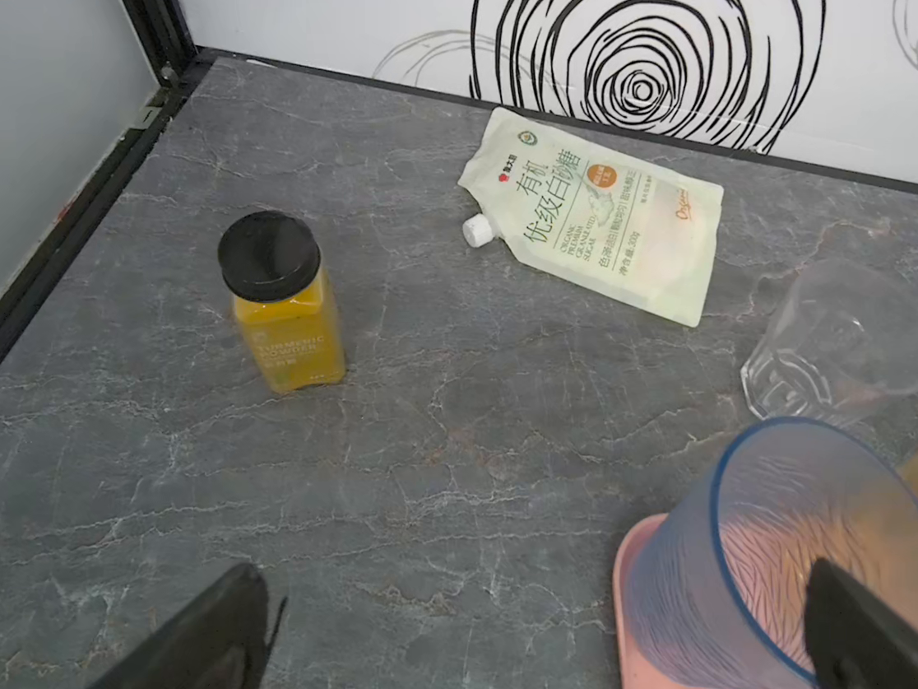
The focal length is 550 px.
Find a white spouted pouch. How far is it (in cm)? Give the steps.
Position in the image: (600, 217)
Edge pixels: (464, 169), (713, 259)
Size in the image = sqrt((713 - 464)**2 + (259 - 169)**2) = 265 px
Actual size ~ 20.4 cm
Distance from the camera = focal length * actual size / size in the image = 550 * 20.4 / 265 = 42.3 cm
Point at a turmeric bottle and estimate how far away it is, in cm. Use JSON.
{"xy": [271, 262], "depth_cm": 25.6}
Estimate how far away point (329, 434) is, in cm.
32.2
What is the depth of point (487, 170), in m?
0.44
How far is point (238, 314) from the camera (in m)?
0.27
